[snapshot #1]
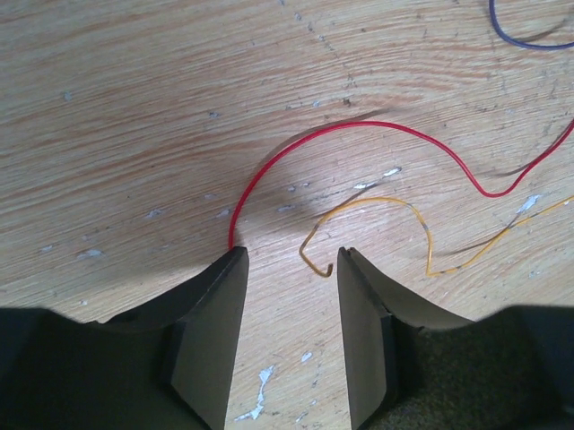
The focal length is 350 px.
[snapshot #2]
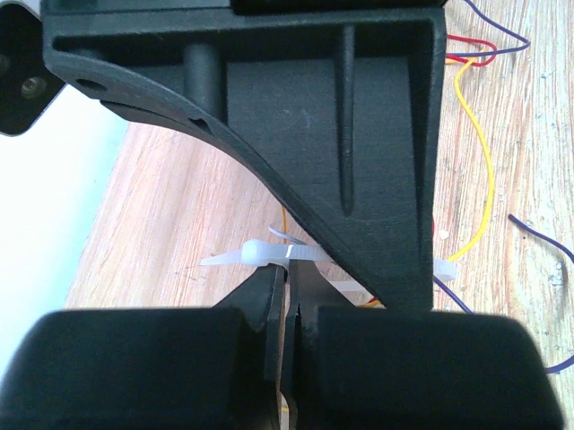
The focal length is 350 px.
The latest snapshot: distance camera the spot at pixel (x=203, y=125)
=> 3.8 inches
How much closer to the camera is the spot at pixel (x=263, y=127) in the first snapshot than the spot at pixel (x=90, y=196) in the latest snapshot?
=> 15.7 inches
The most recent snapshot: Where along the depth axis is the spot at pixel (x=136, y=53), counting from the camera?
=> 3.6 inches
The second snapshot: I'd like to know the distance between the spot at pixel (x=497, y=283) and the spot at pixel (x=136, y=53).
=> 7.2 inches
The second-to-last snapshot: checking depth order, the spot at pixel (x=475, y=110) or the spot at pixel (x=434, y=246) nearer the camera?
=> the spot at pixel (x=475, y=110)
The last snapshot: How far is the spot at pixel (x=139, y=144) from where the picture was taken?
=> 19.1 inches
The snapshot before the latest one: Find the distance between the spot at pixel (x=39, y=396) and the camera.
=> 1.4 inches
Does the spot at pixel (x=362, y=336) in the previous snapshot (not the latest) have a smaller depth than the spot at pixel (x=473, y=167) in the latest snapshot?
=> yep
